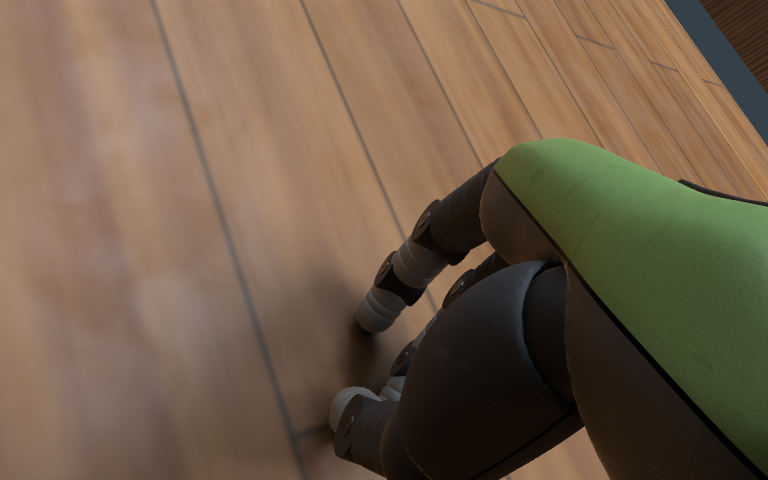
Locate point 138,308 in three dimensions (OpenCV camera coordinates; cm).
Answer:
(-7.0, 2.0, 16.3)

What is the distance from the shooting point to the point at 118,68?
20.1 cm

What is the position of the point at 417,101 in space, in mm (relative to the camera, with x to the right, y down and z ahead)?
(18, -74, 305)

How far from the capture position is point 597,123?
17.43 inches

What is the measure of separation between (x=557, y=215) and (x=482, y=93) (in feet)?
0.896

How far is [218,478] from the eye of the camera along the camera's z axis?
0.152 metres

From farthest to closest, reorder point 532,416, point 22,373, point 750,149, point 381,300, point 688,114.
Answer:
point 750,149 > point 688,114 > point 381,300 > point 22,373 > point 532,416

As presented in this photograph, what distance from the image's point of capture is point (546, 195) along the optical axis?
0.343 ft

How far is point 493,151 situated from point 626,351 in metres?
0.269

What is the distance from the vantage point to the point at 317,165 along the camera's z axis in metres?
0.235

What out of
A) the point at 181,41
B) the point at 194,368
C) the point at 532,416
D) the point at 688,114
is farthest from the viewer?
the point at 688,114

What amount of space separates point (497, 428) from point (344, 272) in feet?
0.419

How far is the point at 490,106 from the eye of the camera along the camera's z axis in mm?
352

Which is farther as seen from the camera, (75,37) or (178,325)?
(75,37)

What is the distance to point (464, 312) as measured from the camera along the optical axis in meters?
0.097

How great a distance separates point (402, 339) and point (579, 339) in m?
0.143

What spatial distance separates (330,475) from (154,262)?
0.083 m

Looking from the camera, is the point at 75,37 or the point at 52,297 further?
the point at 75,37

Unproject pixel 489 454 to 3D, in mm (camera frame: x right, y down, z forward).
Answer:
(18, 37, 97)

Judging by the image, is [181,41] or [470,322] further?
[181,41]

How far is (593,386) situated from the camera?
0.072 metres

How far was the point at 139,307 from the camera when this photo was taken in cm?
16.3

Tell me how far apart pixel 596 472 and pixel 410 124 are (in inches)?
7.15
